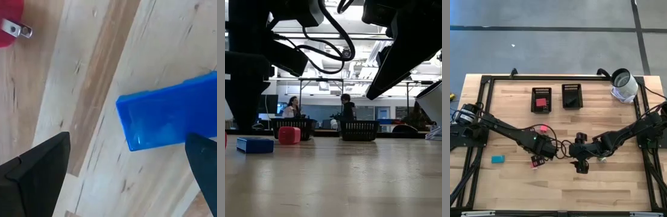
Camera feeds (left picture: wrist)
The surface at (52, 177) sits 8.4 centimeters from the camera.
The camera is separated from the small blue block near (175, 118) by 11.1 centimeters.
In this image, the depth of the surface at (56, 148) is roughly 8.7 centimeters.
